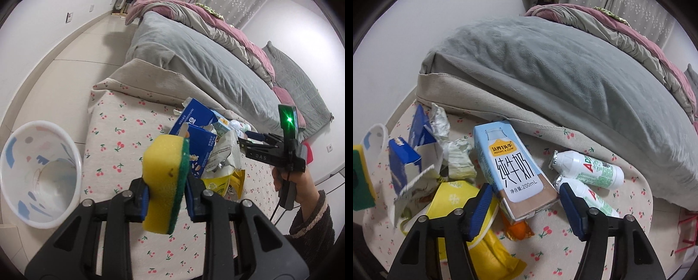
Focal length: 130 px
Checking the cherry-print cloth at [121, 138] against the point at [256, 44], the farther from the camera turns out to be the point at [256, 44].
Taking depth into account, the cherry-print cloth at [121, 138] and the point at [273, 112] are 698 millimetres apart.
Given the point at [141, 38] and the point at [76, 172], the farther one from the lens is the point at [141, 38].
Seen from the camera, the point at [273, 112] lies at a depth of 510 millimetres.
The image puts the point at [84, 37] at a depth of 802 millimetres.
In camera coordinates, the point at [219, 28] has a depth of 729 millimetres.
